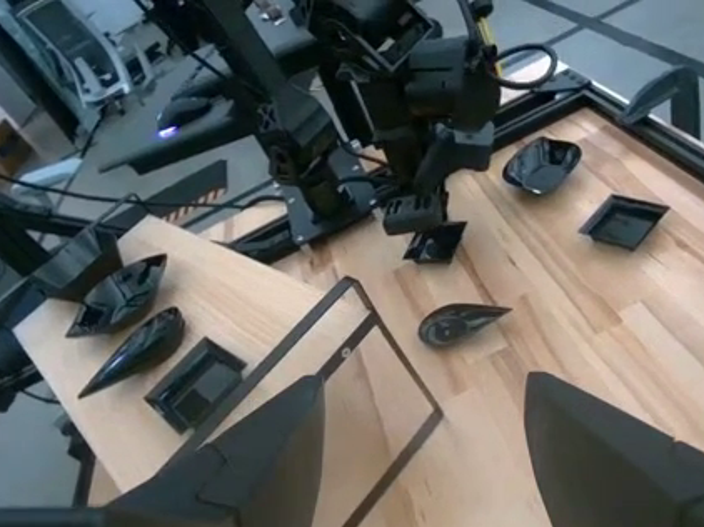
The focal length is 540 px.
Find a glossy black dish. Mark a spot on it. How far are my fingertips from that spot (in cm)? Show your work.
Where the fingertips would meet: at (430, 396), depth ≈ 10.9 cm
Glossy black dish: at (120, 301), depth ≈ 48.1 cm
Ahead = object depth − fingertip depth = 48.1 − 10.9 = 37.2 cm
Right of the fingertips ≈ -24.0 cm
Down from the fingertips ≈ -2.1 cm
Straight-line distance = √(ahead² + right² + down²) = √(37.2² + (-24.0)² + (-2.1)²) = 44.3 cm
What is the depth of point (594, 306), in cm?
49.0
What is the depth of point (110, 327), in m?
0.47
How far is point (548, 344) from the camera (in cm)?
48.1
